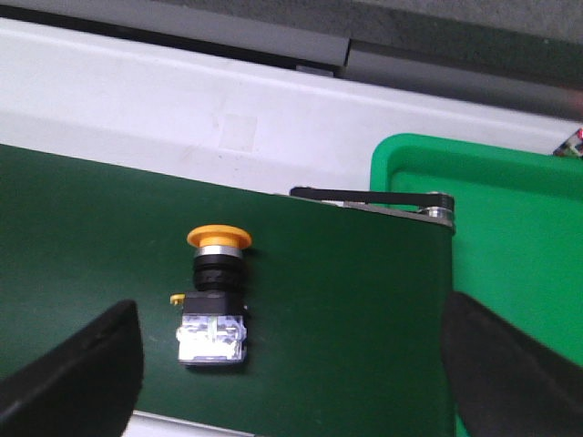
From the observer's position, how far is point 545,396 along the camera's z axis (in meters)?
0.072

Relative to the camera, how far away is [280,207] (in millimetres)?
304

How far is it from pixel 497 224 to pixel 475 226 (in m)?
0.020

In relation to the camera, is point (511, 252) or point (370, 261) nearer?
point (370, 261)

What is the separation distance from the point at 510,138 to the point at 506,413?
0.406 metres

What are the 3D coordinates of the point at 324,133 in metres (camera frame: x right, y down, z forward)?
(0.034, -0.070, 0.423)

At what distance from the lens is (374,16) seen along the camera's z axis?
38.1 centimetres

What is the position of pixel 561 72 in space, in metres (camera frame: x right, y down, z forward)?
(0.240, -0.119, 0.397)

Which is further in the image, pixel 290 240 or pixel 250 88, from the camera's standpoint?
pixel 250 88

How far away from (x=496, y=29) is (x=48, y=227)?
0.370 meters

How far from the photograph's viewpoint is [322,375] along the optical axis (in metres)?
0.256

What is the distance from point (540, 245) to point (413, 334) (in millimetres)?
184

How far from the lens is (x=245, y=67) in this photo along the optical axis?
17.79 inches

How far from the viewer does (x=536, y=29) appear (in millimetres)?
375

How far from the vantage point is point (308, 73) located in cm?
45.8

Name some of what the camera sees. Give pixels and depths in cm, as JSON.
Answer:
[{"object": "green bin", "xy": [510, 228], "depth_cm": 38.7}]

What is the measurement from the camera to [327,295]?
10.96 inches

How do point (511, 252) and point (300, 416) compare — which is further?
point (511, 252)
